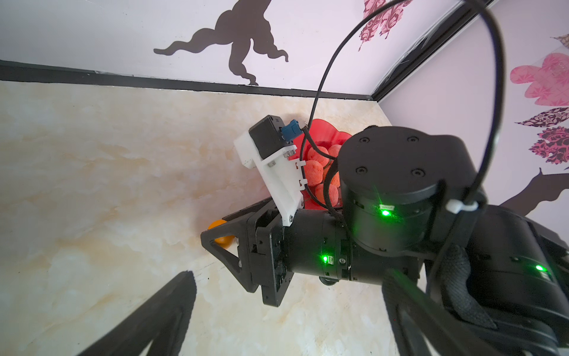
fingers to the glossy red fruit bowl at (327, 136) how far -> Close to 336 millimetres.
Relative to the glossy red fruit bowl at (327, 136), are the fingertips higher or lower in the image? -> In the image, the fingertips appear lower than the glossy red fruit bowl at (327, 136).
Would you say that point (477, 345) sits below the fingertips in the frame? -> Yes.
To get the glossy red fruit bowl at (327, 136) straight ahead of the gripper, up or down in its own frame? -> Shift down.
